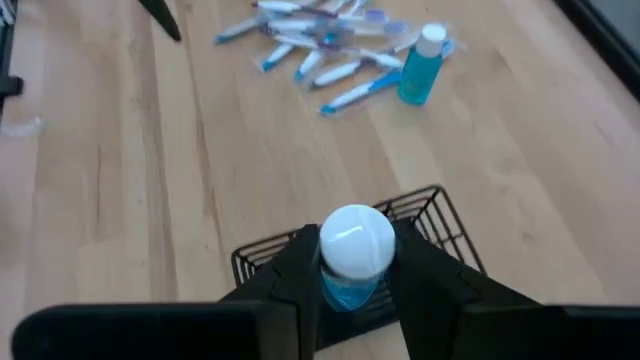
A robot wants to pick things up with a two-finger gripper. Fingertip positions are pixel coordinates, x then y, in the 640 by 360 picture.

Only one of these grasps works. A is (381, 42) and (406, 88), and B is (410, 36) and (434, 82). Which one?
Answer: B

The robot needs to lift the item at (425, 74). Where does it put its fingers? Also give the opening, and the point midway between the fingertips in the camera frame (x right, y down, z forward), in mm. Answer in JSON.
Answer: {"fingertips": [[394, 64], [456, 53]], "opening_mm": 65, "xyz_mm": [105, -123, 324]}

